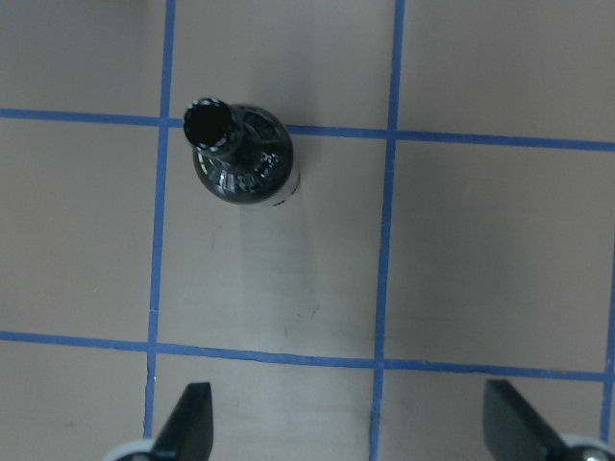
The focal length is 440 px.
**Question:** What distance is pixel (427,339) from the camera at?
**Answer:** 468 mm

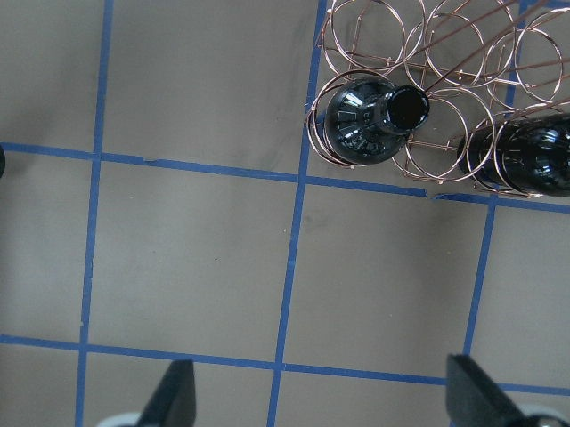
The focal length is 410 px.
**Question:** What distance is pixel (101,298) from the camera at?
**Answer:** 507 mm

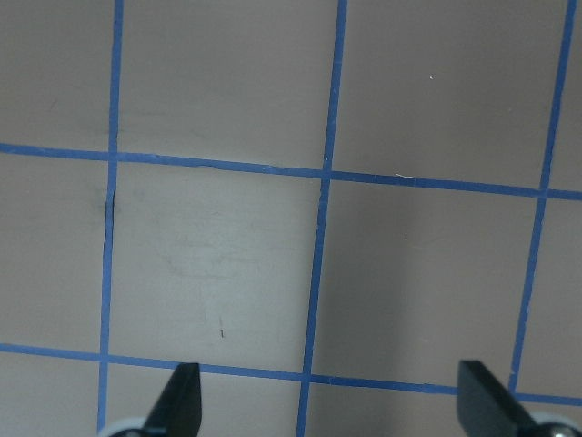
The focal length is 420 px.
**Question:** What distance is pixel (426,405) from the camera at?
**Answer:** 496 mm

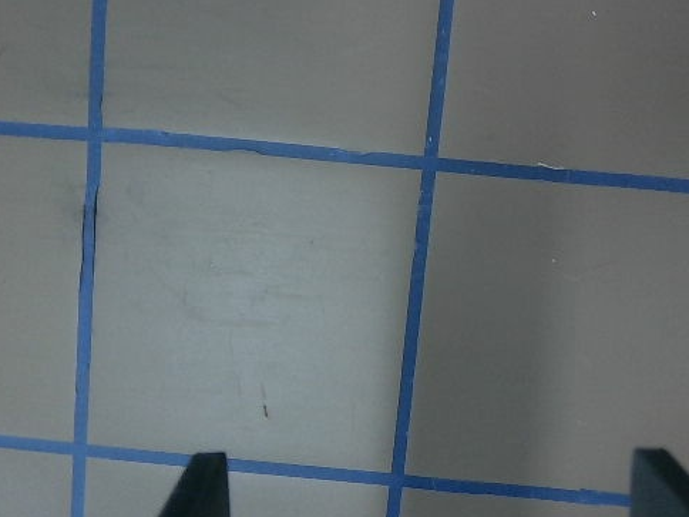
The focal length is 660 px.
**Question:** What distance is pixel (365,329) from the camera at?
**Answer:** 488 mm

